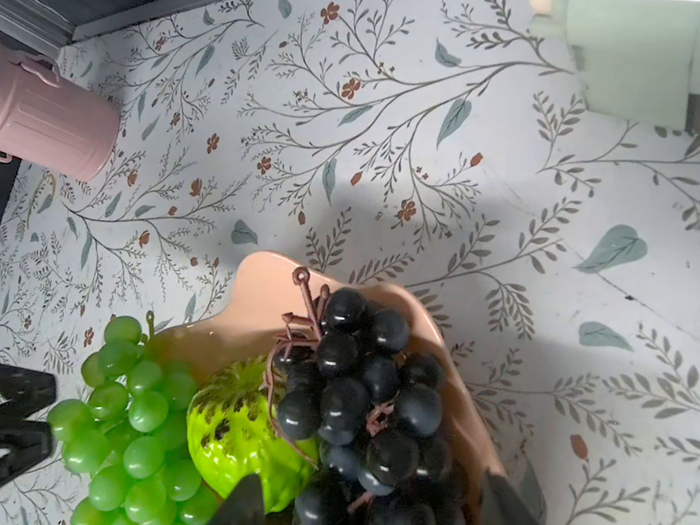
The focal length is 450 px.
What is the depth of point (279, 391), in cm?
20.5
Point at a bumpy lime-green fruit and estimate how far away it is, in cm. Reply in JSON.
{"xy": [233, 441], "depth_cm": 20.6}
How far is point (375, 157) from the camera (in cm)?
30.6
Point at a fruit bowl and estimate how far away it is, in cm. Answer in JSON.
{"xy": [229, 338], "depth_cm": 26.7}
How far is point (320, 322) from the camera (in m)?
0.197
